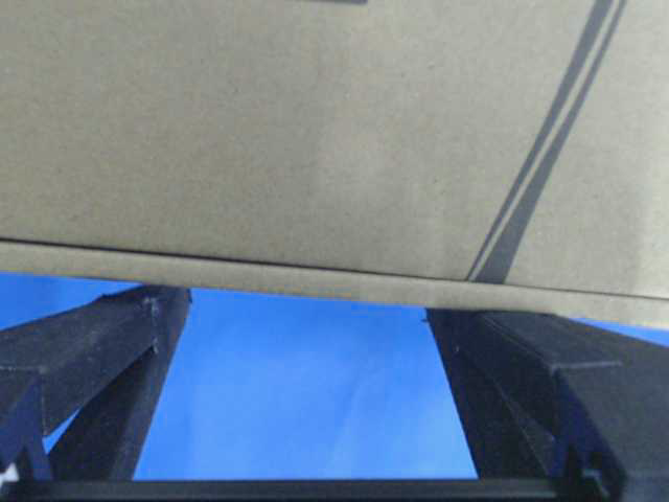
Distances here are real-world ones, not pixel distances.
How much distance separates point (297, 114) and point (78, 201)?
4.1cm

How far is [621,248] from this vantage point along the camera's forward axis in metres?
0.124

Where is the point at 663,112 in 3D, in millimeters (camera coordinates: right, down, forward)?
(62, -24, 120)

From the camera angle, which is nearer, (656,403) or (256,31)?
(656,403)

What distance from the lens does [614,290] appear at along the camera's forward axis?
4.96 inches

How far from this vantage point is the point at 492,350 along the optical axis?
0.114 metres

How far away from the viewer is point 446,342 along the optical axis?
0.146 m

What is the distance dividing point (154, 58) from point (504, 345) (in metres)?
0.075

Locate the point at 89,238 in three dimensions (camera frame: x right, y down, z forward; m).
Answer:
(-0.041, -0.001, 0.116)

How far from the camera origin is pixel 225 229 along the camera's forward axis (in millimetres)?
118

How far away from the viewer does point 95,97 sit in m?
0.112

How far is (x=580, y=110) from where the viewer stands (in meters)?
0.119

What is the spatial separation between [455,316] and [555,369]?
0.048m

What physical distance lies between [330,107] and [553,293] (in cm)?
5.4

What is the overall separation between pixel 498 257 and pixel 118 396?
76mm

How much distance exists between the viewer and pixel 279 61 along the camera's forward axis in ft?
0.370

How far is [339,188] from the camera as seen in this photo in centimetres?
11.8

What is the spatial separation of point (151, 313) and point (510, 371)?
0.220ft

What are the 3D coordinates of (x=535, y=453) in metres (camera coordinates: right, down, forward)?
(0.037, 0.036, 0.116)

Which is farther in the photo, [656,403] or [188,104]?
[188,104]

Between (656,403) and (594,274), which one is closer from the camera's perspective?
(656,403)
